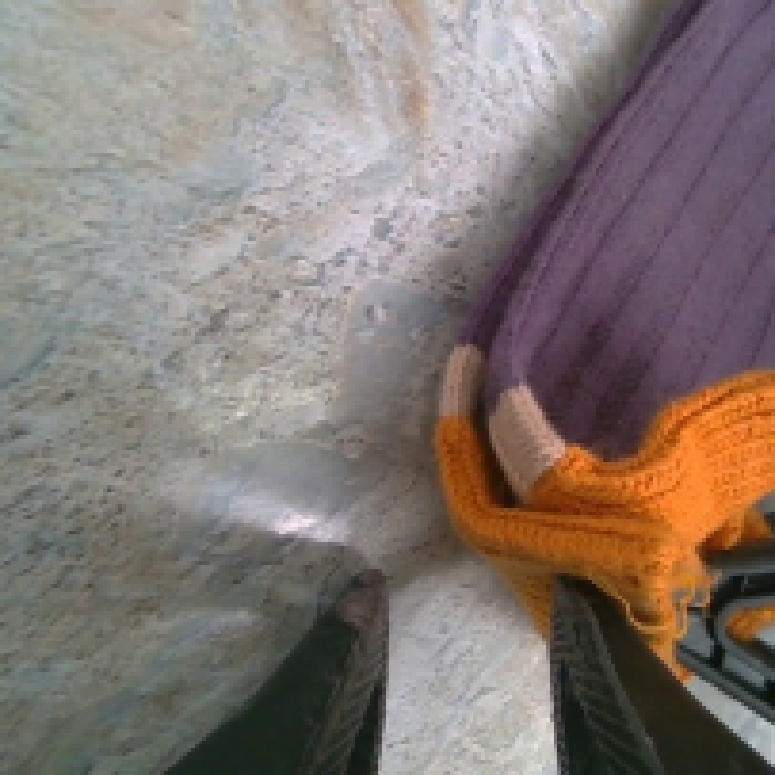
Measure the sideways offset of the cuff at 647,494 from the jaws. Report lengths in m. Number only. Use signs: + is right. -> 0.023
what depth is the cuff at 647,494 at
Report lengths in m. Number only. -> 0.084
